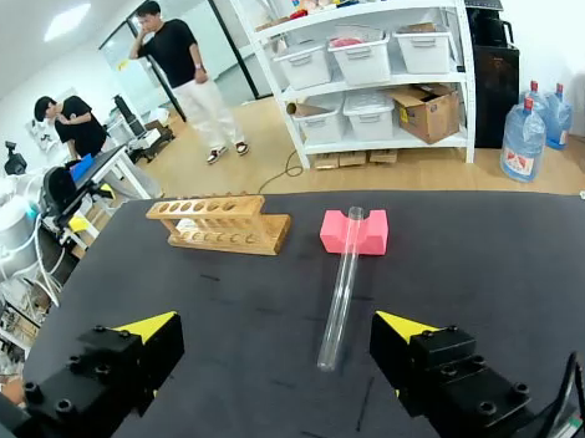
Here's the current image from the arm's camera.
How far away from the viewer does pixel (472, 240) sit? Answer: Roughly 10.9 in.
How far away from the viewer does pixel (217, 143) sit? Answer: Roughly 92.7 in.
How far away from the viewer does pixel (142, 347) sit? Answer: Roughly 2.8 in.
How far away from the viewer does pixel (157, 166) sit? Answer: Roughly 124.6 in.
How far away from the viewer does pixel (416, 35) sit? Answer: Roughly 36.2 in.
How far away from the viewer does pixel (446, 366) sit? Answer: Roughly 2.6 in.
